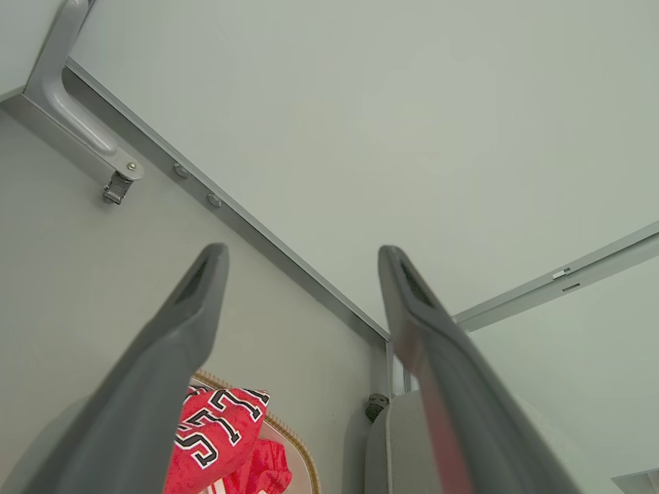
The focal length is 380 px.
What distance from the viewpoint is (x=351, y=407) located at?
0.843 meters

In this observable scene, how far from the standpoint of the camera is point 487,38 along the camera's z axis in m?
0.548

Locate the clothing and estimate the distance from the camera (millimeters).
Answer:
(219, 441), 377 millimeters

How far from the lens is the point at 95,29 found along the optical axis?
56.4 cm

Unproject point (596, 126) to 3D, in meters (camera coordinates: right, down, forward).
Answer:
(0.420, -0.192, 0.618)

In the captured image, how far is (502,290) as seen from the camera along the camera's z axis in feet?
2.806

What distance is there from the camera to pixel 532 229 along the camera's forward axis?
2.462 feet

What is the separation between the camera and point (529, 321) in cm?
91.1

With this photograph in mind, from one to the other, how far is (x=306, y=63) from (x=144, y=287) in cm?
44.5

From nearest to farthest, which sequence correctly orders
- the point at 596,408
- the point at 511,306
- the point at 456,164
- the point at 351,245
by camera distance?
the point at 456,164
the point at 351,245
the point at 511,306
the point at 596,408

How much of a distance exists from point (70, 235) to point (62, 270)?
0.208 feet

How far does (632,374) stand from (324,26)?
1.086 metres

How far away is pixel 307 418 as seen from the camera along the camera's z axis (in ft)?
2.394

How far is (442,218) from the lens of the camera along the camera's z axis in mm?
748

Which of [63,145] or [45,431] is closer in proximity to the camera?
[45,431]

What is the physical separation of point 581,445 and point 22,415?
4.703ft

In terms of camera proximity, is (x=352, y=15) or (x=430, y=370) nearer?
(x=430, y=370)

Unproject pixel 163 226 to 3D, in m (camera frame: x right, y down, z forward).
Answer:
(-0.313, -0.040, 0.685)
